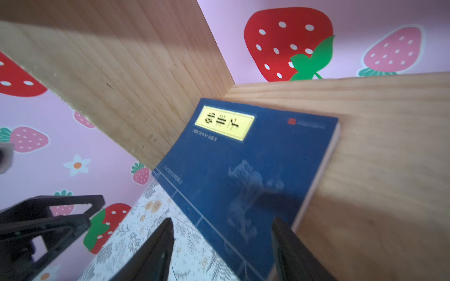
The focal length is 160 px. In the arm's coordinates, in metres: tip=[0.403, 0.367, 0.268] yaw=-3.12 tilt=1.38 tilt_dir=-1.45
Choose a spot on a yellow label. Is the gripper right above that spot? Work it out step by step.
Yellow label: pixel (230, 123)
Where the gripper would land: (238, 243)
Error right in the image ≈ 0.006 m (measured parallel to the ground, though from here the point appears left of the landing spot)
Error up in the image ≈ 0.115 m
Image right, in the arm's axes = (cos(yaw), sin(yaw)) = (cos(-3.12), sin(-3.12)) = (-1.000, -0.022)
Image up, in the arm's axes = (-sin(yaw), cos(yaw)) = (0.022, -1.000)
Move = error right × image right + error up × image up = 0.006 × (-1.000, -0.022) + 0.115 × (0.022, -1.000) = (-0.003, -0.115) m
Goal = tip + move = (0.403, 0.367) + (-0.003, -0.115) = (0.400, 0.252) m
Length of the move = √((-0.003)² + (-0.115)²) = 0.115 m
Lined up (within 0.02 m)? 0.115 ≥ 0.02, so no
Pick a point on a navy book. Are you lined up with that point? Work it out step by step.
Navy book: pixel (241, 168)
Where the gripper would land: (238, 243)
Error right in the image ≈ 0.011 m
Error up in the image ≈ 0.055 m
Image right, in the arm's axes = (cos(yaw), sin(yaw)) = (cos(-3.12), sin(-3.12)) = (-1.000, -0.022)
Image up, in the arm's axes = (-sin(yaw), cos(yaw)) = (0.022, -1.000)
Move = error right × image right + error up × image up = 0.011 × (-1.000, -0.022) + 0.055 × (0.022, -1.000) = (-0.010, -0.055) m
Goal = tip + move = (0.403, 0.367) + (-0.010, -0.055) = (0.393, 0.312) m
Length of the move = √((-0.010)² + (-0.055)²) = 0.056 m
Lined up (within 0.02 m)? 0.056 ≥ 0.02, so no
